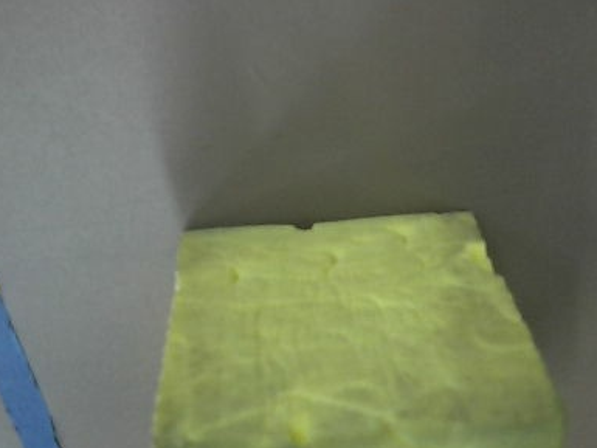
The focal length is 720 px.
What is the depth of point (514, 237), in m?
0.158
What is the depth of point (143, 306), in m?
0.165
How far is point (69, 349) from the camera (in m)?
0.170
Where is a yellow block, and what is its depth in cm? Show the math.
Position in the image: (358, 405)
Opposite edges: (160, 385), (549, 385)
Size in the image = 549 - 160 = 389 px
True size ≈ 5.8 cm
Distance = focal length · true size / size in the image = 720 · 5.8 / 389 = 10.7 cm
